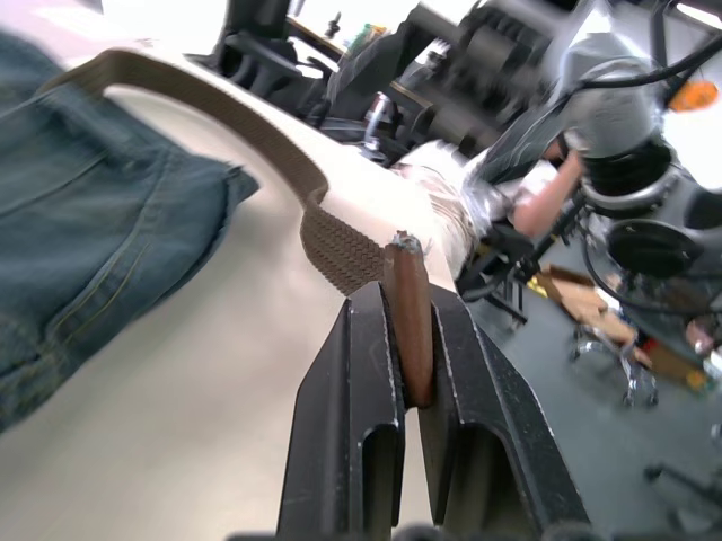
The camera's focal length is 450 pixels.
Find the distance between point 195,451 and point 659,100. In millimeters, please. About 344 mm apart.
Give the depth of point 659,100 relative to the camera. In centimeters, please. That's 29.5 cm.
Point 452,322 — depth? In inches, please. Its depth is about 3.0 in.
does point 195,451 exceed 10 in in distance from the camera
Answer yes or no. no
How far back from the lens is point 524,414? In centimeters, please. 6.2 cm, roughly.
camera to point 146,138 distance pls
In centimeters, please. Approximately 29.5 cm.
